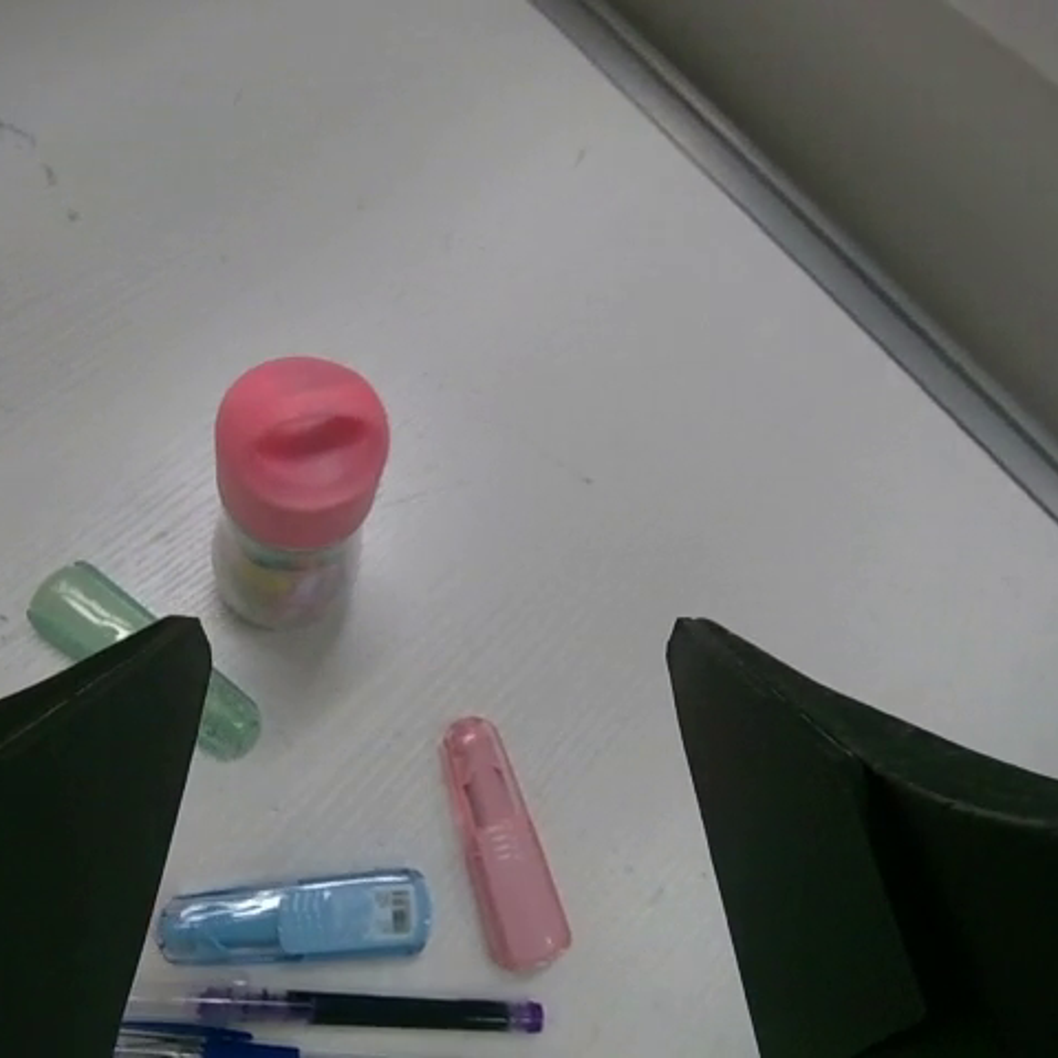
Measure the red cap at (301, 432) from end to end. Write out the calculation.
Actual span ~ 4.7 cm
Edges: (301, 358), (301, 549)
Span in the image = 549 - 358 = 191 px
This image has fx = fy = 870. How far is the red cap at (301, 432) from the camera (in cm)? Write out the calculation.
Depth = focal length * actual span / span in the image = 870 * 4.7 / 191 = 21.4 cm
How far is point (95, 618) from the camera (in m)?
0.28
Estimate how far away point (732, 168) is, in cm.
45.2
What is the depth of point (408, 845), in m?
0.30
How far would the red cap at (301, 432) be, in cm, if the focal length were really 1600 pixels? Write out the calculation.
Depth = focal length * actual span / span in the image = 1600 * 4.7 / 191 = 39.4 cm
